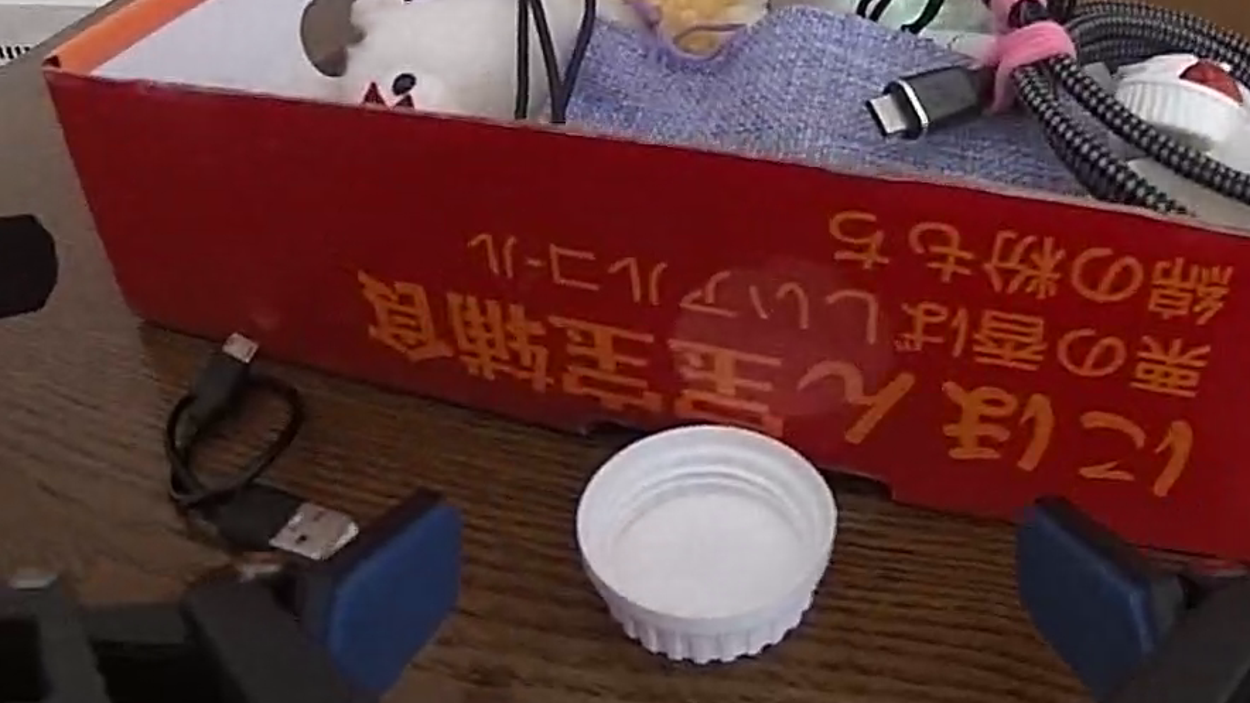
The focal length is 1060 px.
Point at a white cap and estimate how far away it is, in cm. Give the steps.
Pixel: (707, 542)
Opposite edges: (577, 545), (833, 545)
Size in pixels = 833 - 577 = 256 px
True size ≈ 4.1 cm
Distance = focal length × true size / size in pixels = 1060 × 4.1 / 256 = 17.0 cm
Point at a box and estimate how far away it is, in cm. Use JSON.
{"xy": [743, 316], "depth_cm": 17.1}
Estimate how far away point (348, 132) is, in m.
0.174
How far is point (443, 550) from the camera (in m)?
0.116
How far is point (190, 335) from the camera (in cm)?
23.5
